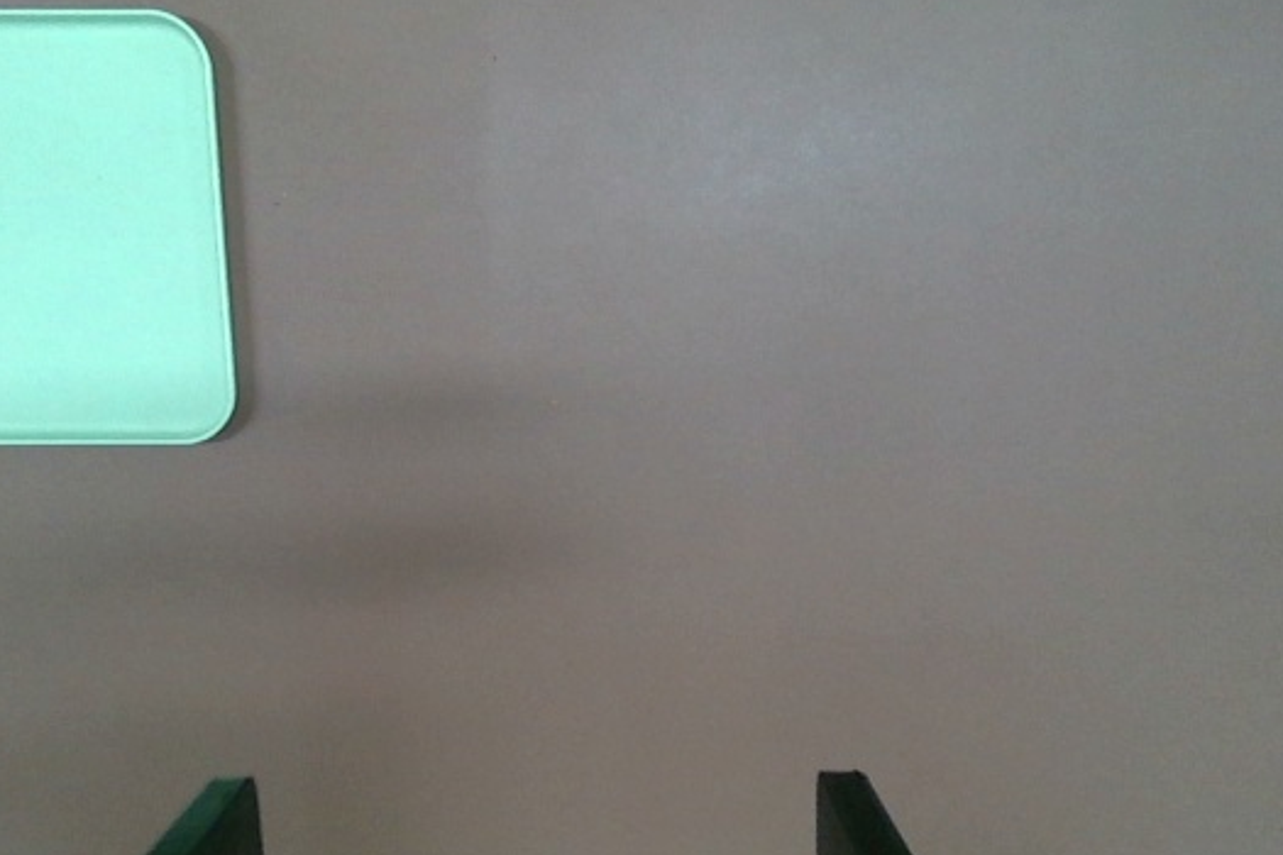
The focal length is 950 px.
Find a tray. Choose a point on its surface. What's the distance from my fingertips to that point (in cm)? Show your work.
Where the fingertips would meet: at (540, 787), depth: about 16.4 cm
Tray: at (13, 221), depth: about 59.1 cm
Forward = object depth - fingertip depth = 59.1 - 16.4 = 42.7 cm
Right of the fingertips: about -36.1 cm
Down from the fingertips: about -20.0 cm
Straight-line distance = sqrt(forward^2 + right^2 + down^2) = sqrt(42.7^2 + (-36.1)^2 + (-20.0)^2) = 59.4 cm
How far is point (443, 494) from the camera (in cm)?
63.0
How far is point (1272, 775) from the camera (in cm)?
67.3
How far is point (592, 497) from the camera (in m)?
0.63
